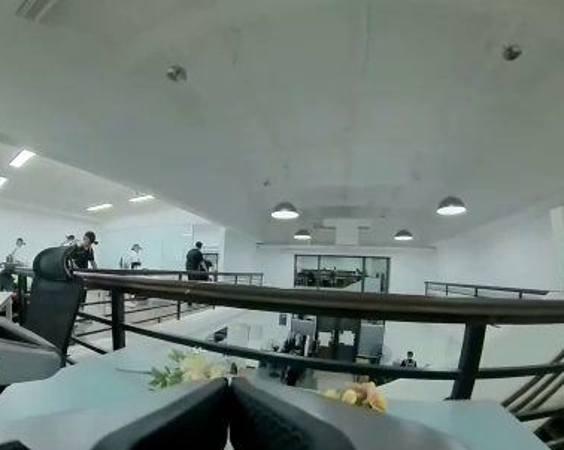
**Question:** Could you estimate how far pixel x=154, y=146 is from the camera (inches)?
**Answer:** I'd estimate 111.0 inches.

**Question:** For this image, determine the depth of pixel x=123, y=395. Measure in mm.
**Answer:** 328 millimeters or so.

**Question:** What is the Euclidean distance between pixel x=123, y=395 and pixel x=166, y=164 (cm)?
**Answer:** It comes to 344.1 centimeters.

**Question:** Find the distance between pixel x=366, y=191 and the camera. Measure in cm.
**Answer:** Around 542.7 centimeters.

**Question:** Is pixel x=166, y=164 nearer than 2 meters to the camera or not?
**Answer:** no

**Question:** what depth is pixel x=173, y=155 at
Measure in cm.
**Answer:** Approximately 320.9 centimeters.

